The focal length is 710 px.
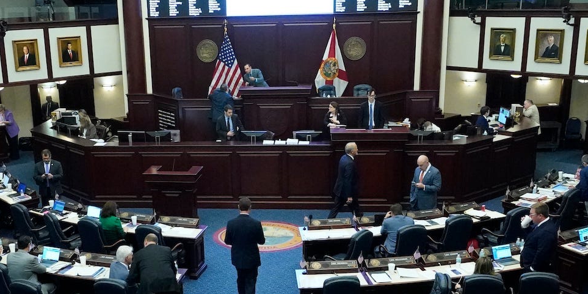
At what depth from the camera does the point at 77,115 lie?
17.9 metres

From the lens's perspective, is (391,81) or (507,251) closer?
(507,251)

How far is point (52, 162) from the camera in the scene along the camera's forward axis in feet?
47.7

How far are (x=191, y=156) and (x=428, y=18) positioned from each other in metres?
7.32

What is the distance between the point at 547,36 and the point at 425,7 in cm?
294

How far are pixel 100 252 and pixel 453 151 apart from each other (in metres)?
7.58

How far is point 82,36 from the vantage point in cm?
1921

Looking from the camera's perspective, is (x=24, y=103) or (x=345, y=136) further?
(x=24, y=103)

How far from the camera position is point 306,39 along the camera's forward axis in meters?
18.6

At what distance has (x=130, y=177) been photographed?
50.1 feet

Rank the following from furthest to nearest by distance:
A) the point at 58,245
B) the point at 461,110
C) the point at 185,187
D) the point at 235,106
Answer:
1. the point at 461,110
2. the point at 235,106
3. the point at 185,187
4. the point at 58,245

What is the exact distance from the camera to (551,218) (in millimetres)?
9830

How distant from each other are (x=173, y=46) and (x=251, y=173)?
538 centimetres

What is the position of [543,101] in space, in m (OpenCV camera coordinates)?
(7.26, -1.29, 21.93)

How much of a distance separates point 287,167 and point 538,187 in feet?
16.0

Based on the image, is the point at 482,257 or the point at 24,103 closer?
the point at 482,257

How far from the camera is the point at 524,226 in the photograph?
399 inches

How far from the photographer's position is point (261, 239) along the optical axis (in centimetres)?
947

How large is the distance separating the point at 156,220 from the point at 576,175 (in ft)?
27.6

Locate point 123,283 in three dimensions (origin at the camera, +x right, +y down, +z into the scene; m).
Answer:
(-2.15, 1.72, 8.68)

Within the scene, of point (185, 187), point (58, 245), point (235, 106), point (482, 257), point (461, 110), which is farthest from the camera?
point (461, 110)

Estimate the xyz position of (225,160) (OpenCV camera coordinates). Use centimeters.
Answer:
(-147, 29, 1508)

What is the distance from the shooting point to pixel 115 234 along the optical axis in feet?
35.4
